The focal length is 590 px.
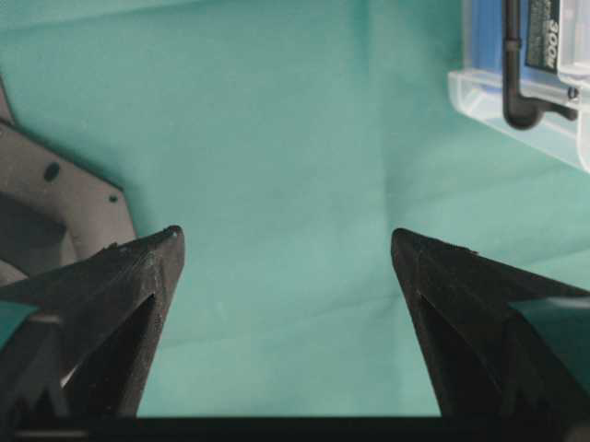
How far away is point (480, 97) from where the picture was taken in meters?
0.389

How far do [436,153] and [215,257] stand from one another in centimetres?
18.1

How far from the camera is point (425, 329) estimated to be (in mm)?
139

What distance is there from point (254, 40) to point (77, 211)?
0.528 feet

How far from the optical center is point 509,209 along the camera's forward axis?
46.8cm

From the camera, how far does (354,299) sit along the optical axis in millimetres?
469

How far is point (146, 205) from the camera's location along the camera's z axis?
15.90 inches

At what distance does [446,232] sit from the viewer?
1.523 ft

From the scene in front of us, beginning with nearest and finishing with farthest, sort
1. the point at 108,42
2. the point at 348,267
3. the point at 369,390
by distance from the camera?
the point at 108,42, the point at 348,267, the point at 369,390

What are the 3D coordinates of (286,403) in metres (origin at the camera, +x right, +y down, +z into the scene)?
(0.001, 0.158, 0.494)

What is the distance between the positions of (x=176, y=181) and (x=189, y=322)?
11.3 cm

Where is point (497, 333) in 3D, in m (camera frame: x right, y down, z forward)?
(0.036, 0.020, 0.099)

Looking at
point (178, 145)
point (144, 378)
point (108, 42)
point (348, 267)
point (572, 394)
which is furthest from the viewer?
point (348, 267)

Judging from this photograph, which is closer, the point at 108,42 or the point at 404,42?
the point at 108,42

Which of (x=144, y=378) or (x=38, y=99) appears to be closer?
(x=144, y=378)

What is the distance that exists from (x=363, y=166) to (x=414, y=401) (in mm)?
229

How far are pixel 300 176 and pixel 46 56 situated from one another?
0.598ft

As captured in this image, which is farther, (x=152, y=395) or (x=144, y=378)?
(x=152, y=395)

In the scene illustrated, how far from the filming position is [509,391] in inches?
3.73

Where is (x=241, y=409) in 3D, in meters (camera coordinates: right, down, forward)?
(-0.037, 0.160, 0.487)

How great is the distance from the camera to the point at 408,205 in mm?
448

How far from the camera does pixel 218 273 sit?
43.5 cm

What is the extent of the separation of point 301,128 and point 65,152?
15.7 cm
